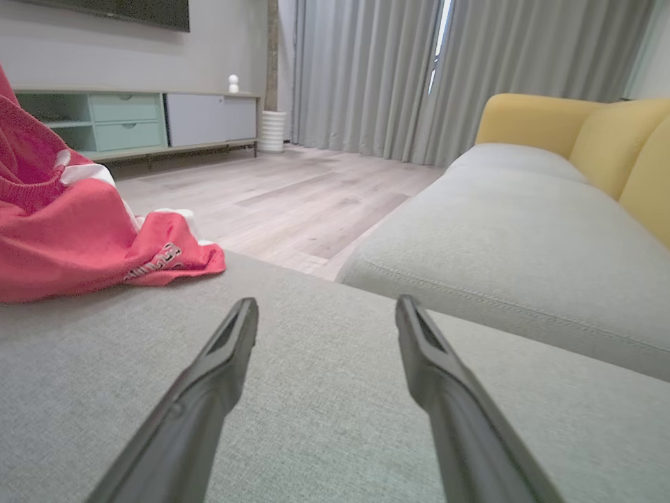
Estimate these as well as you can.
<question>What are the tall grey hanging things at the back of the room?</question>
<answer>Curtains</answer>
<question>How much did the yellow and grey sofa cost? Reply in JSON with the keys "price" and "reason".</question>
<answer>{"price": null, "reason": "The photo doesn't show what the sofa cost, so I can't tell."}</answer>
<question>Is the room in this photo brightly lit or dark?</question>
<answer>Brightly lit</answer>
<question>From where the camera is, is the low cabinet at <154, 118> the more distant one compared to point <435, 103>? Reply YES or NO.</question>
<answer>NO</answer>
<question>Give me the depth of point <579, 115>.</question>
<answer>2.17 m</answer>
